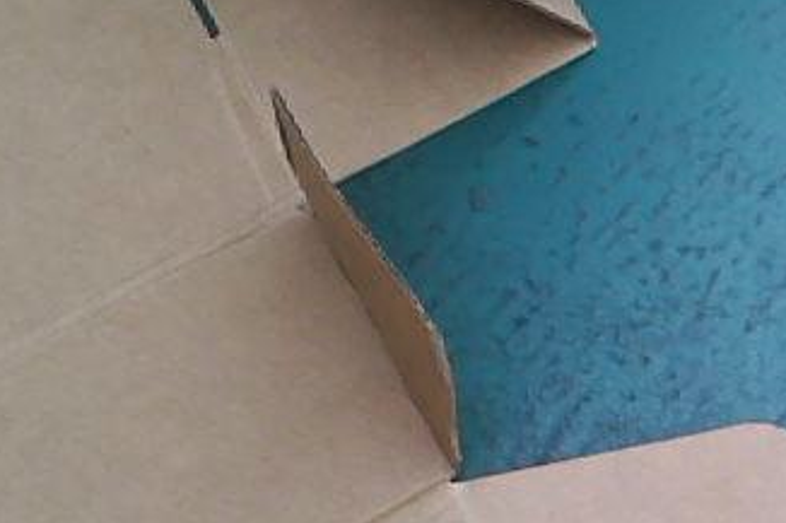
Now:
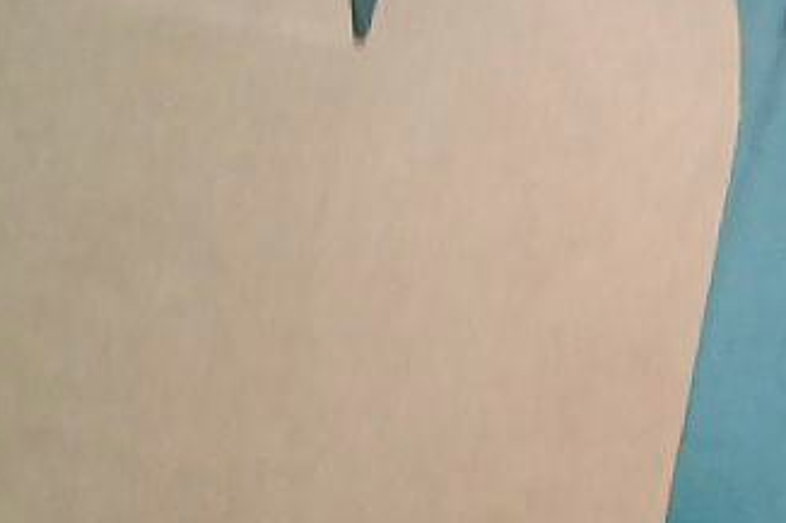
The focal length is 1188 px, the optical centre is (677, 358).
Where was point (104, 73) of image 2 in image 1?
out of view
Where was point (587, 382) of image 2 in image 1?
out of view
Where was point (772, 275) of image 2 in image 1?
out of view
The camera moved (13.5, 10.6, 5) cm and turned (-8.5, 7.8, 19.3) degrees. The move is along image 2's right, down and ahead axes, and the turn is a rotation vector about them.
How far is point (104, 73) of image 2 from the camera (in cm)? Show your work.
Same point in image 1: out of view, so can't triangulate
Depth ~ 30.4 cm
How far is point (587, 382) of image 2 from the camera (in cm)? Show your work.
Same point in image 1: out of view, so can't triangulate
Depth ~ 31.1 cm
